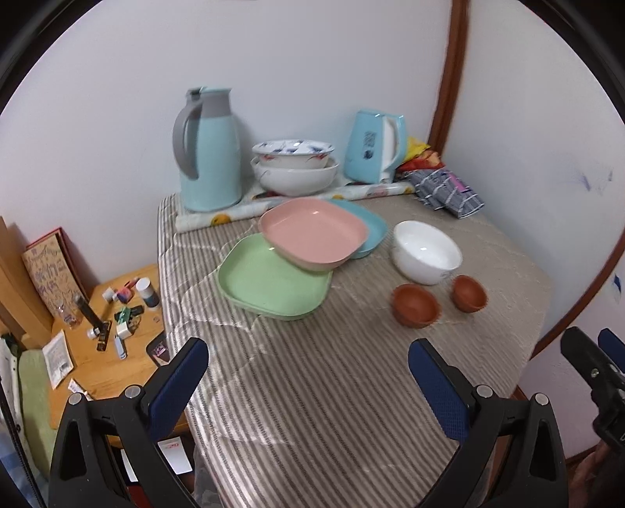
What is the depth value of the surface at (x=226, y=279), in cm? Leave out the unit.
30.8
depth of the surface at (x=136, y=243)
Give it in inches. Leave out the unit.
19.7
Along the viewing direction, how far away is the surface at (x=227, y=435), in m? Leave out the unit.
0.185
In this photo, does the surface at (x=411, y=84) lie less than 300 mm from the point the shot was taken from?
Nope.
